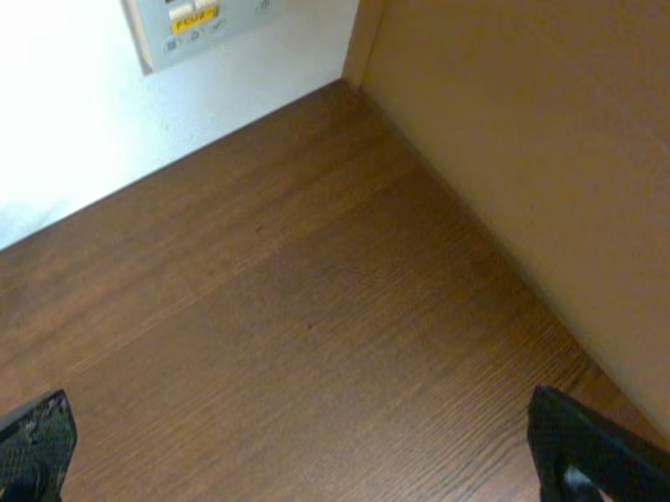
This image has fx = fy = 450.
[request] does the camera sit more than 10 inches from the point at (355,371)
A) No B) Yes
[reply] B
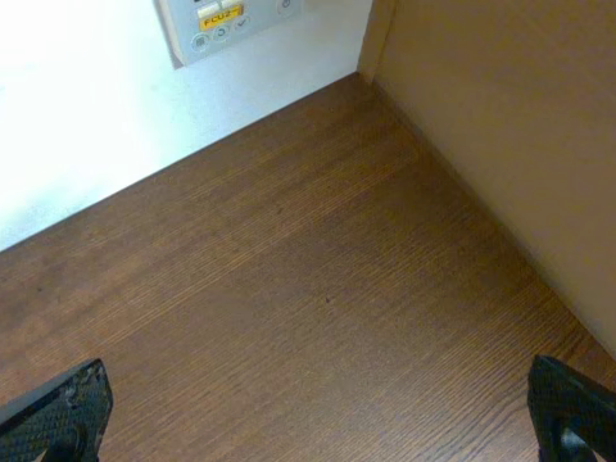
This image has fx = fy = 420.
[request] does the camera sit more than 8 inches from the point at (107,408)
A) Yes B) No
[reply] B
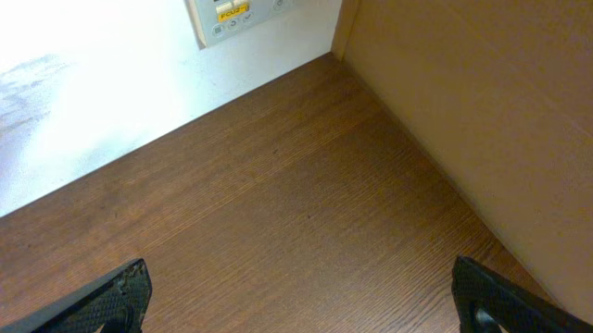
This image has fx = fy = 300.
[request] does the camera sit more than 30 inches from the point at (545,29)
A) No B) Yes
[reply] A
